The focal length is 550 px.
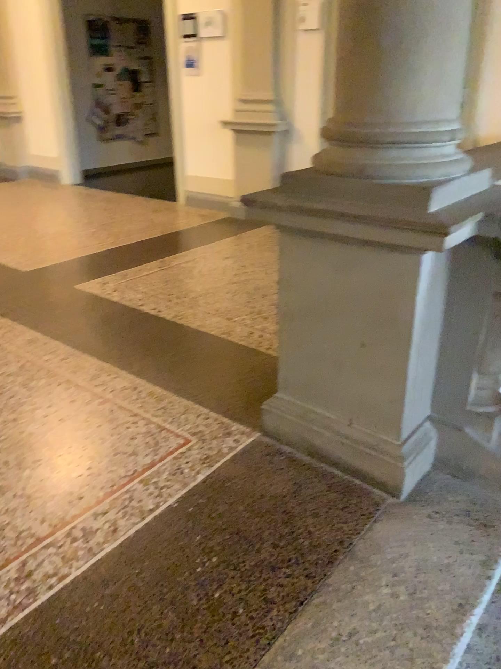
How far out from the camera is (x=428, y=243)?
1449 millimetres

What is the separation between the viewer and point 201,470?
1.93 metres

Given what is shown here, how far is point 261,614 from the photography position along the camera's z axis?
1.40 metres

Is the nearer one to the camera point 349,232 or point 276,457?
point 349,232

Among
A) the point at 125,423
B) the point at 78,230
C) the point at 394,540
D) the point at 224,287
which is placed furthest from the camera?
the point at 78,230

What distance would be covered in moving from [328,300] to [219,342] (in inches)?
47.0

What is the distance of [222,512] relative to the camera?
1733 mm

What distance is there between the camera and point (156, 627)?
137cm

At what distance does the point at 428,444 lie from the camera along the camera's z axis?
188cm

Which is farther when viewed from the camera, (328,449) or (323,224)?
(328,449)

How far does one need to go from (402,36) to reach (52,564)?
1709 mm

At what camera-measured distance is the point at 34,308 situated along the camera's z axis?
3.30 m

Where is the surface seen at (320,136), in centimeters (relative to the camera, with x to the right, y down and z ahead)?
(21, -57, 165)

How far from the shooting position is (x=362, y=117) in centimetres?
154

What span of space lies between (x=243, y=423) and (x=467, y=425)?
83 cm

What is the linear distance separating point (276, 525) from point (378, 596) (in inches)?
14.1

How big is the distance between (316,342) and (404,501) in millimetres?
587

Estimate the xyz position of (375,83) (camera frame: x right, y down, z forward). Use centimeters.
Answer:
(34, -66, 150)

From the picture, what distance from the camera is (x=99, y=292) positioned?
3.51 metres

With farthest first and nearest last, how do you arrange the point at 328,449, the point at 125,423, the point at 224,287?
the point at 224,287 → the point at 125,423 → the point at 328,449

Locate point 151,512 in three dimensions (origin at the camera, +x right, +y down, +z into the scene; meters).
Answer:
(-0.31, 0.58, 1.74)

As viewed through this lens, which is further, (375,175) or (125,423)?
(125,423)

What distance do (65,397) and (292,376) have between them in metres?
1.05
